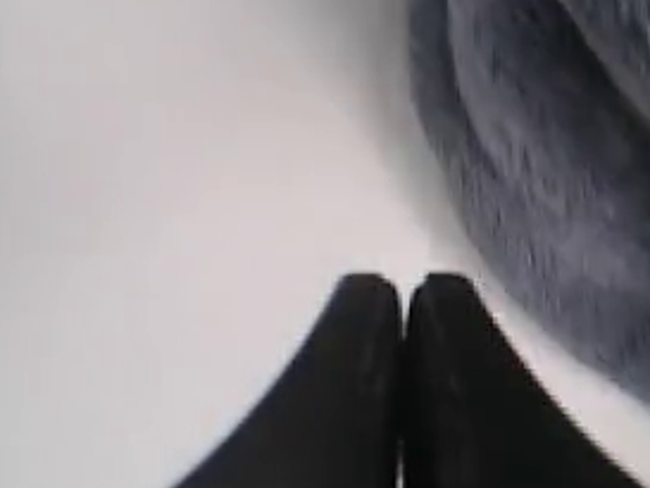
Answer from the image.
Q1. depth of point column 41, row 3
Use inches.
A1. 8.4 inches.

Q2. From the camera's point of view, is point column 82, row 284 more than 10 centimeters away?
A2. Yes.

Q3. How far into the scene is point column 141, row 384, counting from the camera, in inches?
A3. 9.1 inches.

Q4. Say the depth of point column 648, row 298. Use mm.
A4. 214 millimeters.

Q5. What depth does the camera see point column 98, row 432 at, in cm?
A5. 23.3 centimeters.

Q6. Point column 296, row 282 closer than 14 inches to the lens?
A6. Yes.

